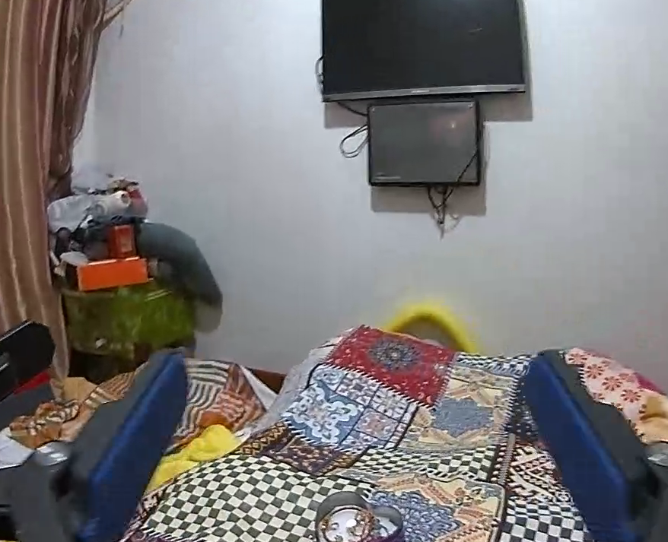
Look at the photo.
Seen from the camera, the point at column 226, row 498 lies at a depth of 0.529 m.
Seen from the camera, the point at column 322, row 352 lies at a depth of 1.002 m.
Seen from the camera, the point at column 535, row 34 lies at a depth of 1.348 m.
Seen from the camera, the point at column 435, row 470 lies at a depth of 0.602 m.
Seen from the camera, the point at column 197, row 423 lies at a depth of 1.136 m.
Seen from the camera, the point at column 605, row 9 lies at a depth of 1.230 m.
